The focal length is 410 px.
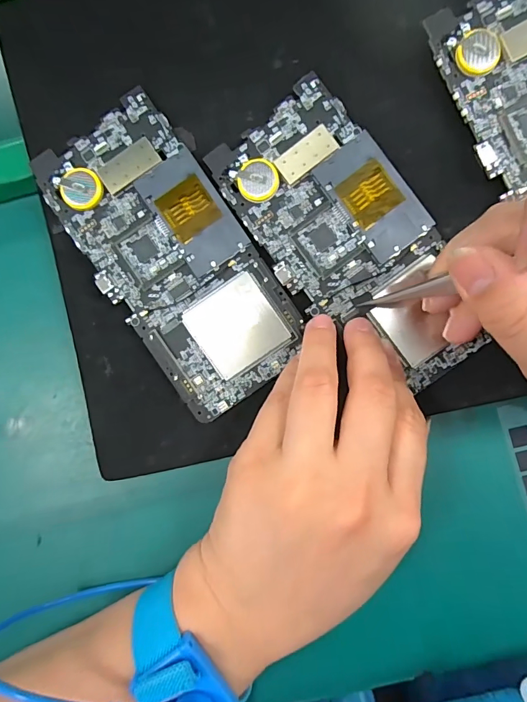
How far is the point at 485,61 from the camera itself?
0.196 metres

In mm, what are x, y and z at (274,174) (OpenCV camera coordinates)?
(5, -87, 202)

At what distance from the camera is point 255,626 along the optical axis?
0.517 feet

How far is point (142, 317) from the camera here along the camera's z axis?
206 millimetres

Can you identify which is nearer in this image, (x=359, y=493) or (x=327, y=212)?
(x=359, y=493)

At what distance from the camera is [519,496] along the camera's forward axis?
208 millimetres

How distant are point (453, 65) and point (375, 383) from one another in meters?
0.162

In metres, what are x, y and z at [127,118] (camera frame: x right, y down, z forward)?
(-0.067, -0.115, 0.202)

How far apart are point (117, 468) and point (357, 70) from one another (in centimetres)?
23.6

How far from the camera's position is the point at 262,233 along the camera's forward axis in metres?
0.206

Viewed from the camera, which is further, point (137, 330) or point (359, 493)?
point (137, 330)

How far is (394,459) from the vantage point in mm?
160

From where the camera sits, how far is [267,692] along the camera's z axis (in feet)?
0.666

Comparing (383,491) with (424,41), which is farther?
(424,41)

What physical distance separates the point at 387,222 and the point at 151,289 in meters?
0.120

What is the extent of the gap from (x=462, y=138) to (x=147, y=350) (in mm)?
188

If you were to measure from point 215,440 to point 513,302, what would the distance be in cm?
14.4

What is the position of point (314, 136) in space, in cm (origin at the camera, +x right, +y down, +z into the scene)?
(2.5, -10.4, 19.9)

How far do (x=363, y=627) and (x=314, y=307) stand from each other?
16.5 cm

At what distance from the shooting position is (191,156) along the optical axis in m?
0.202

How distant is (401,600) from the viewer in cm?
21.1
